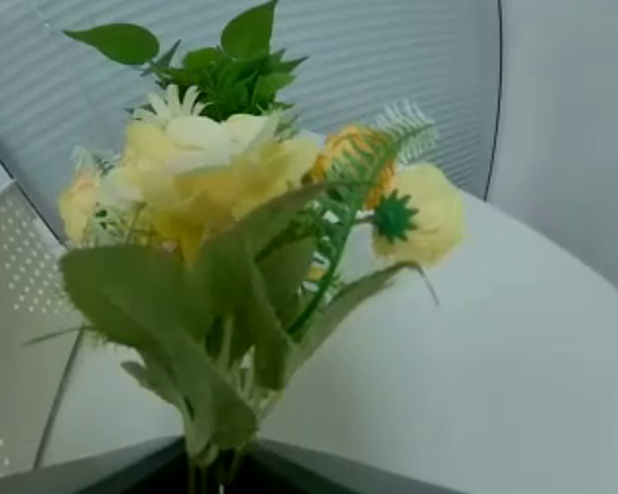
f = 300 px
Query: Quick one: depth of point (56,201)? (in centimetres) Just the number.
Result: 37.1
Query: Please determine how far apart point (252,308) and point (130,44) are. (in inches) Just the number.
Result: 11.0
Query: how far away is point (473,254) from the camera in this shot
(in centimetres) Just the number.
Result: 23.4
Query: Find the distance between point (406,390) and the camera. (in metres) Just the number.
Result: 0.158
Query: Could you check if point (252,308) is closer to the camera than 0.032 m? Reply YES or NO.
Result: NO
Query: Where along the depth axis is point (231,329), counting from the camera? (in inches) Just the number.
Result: 2.9
